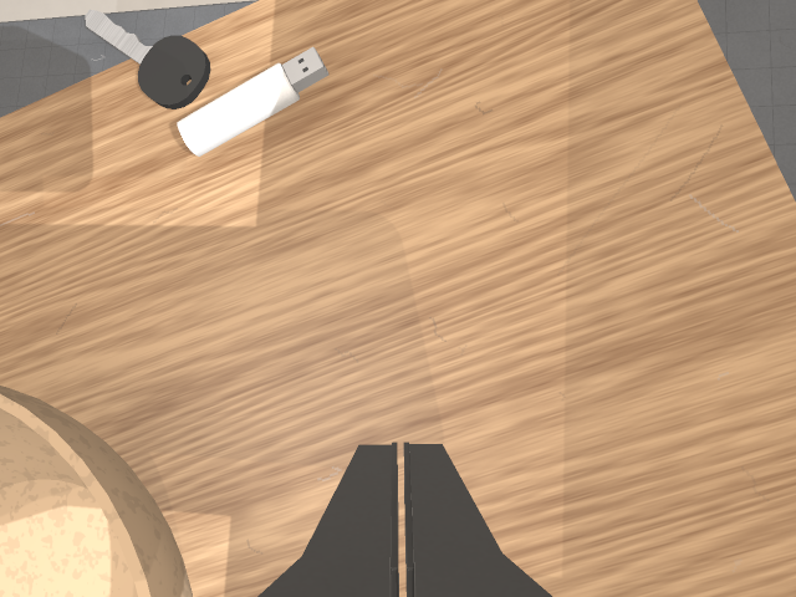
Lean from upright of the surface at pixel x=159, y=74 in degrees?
Around 90 degrees.
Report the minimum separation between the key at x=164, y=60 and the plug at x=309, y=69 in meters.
Around 0.009 m.
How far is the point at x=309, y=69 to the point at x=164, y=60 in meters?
Around 0.057 m.
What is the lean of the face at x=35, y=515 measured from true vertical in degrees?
Around 90 degrees.
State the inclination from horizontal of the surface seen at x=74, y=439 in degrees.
Around 86 degrees.
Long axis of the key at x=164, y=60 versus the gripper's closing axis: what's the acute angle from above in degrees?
Around 38 degrees.
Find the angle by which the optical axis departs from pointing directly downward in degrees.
Around 15 degrees.
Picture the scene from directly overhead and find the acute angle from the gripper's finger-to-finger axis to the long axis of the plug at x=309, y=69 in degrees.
Around 25 degrees.
